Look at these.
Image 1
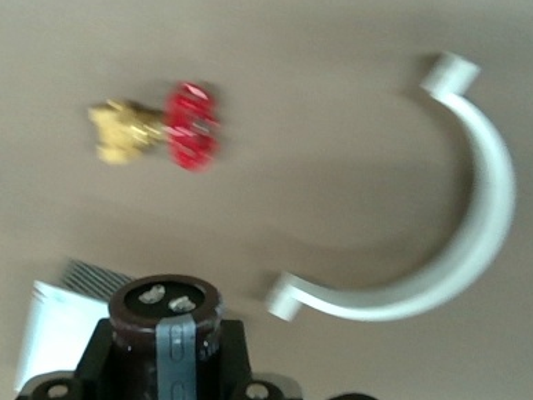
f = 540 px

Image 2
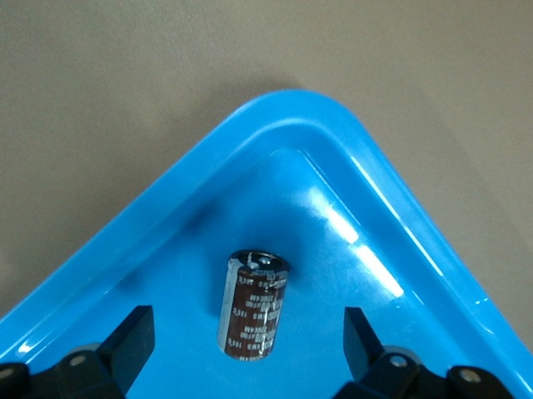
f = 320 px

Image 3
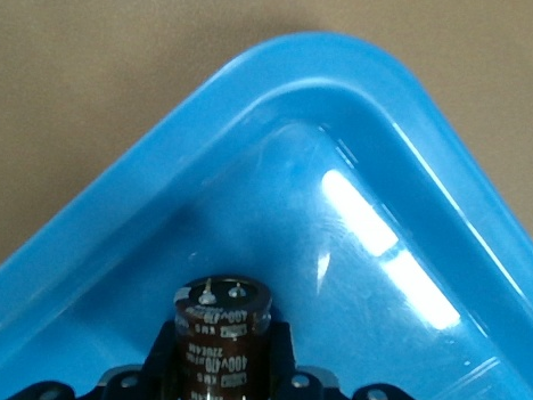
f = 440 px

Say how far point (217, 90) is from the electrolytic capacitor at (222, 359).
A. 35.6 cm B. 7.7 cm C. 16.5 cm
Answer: B
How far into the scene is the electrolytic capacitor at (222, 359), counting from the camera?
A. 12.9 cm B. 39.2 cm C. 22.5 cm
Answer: A
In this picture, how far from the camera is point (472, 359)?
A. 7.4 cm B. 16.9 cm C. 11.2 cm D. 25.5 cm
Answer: B
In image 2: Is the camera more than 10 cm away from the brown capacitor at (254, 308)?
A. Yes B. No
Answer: A
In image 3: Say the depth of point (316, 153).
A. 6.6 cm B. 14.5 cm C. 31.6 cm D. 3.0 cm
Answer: B
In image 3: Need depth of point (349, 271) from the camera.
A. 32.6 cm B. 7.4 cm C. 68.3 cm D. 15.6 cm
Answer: D
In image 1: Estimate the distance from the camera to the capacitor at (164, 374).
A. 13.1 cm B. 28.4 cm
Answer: A
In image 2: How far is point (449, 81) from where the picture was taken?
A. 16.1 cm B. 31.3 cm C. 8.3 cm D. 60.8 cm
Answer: A
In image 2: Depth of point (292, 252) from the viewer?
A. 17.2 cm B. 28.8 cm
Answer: A
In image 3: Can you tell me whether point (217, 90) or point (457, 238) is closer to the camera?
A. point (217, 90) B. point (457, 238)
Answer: A
